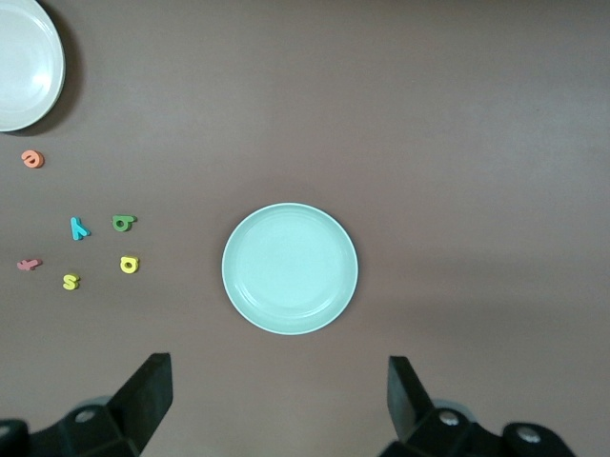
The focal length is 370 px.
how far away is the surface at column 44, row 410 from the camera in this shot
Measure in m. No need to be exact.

Around 0.62 m.

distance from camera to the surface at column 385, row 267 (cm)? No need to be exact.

I'd estimate 56 cm.

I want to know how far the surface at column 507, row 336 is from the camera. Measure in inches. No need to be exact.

It's 22 in away.

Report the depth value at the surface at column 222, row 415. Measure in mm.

Looks like 608 mm.

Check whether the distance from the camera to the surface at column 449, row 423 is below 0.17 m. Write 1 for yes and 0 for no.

1

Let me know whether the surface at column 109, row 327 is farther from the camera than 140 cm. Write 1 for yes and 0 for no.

0

